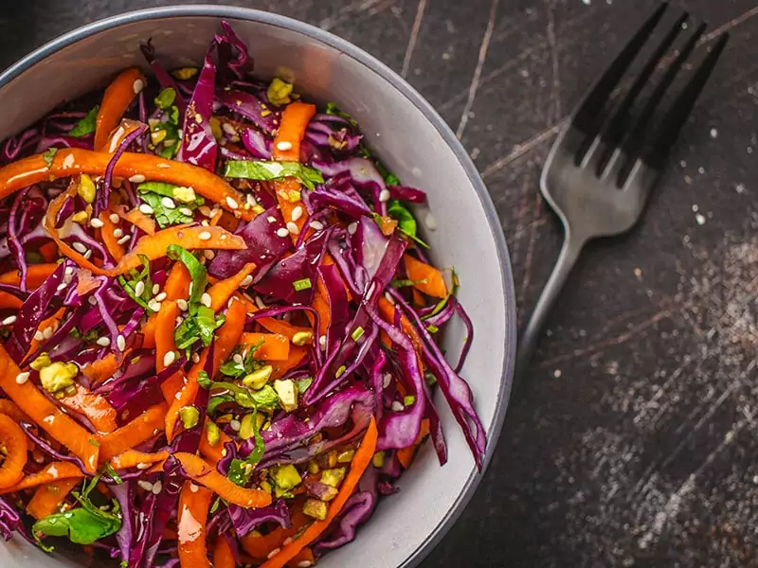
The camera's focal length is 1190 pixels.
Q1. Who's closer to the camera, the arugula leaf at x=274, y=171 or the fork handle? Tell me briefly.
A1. The arugula leaf is in front.

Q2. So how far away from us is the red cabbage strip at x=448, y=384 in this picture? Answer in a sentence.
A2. The camera is 289 mm from the red cabbage strip at x=448, y=384.

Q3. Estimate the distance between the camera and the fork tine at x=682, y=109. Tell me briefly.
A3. Close to 331 mm.

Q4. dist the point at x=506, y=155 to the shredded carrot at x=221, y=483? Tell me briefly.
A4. Roughly 127 mm.

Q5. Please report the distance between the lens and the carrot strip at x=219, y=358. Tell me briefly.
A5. Approximately 277 mm.

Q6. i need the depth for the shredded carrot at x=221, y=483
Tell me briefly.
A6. The shredded carrot at x=221, y=483 sits about 273 mm away.

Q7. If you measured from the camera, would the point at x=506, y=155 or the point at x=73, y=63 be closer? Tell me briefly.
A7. The point at x=73, y=63 is in front.

